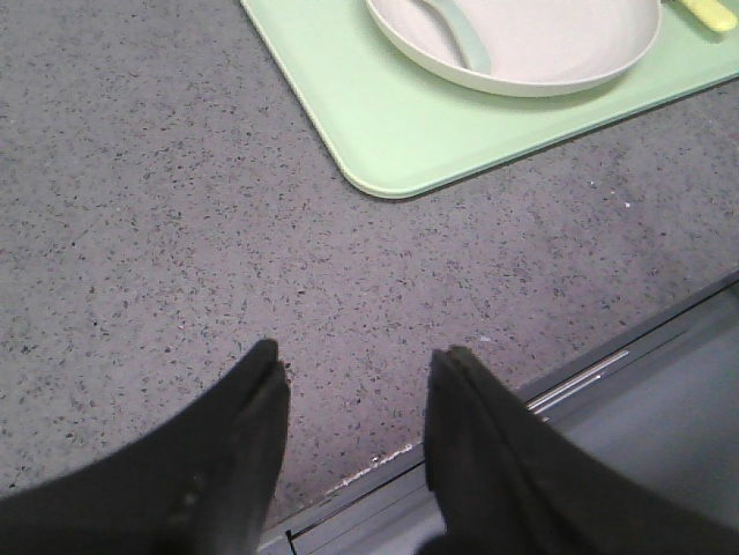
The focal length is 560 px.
From the camera's viewpoint, the closer of the tray located at x=382, y=126 and the spot at x=243, y=467 is the spot at x=243, y=467.
For the spot at x=507, y=412 versus the spot at x=685, y=163, closer to the camera is the spot at x=507, y=412.
Behind the spot at x=493, y=401, at a greater camera distance, sits the spot at x=13, y=154, by 25.1 centimetres.
